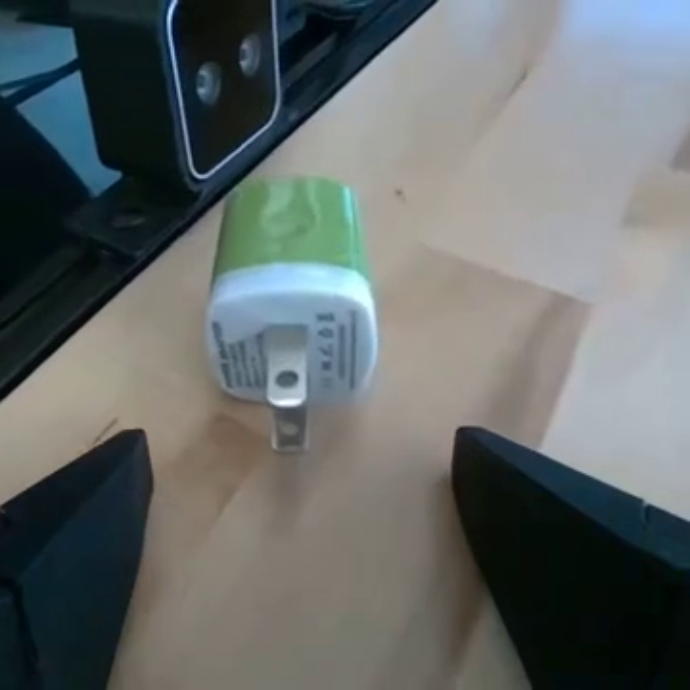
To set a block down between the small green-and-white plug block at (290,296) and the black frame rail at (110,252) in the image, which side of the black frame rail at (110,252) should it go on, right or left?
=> Right
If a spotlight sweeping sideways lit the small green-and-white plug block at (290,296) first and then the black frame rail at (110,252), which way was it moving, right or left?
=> Left
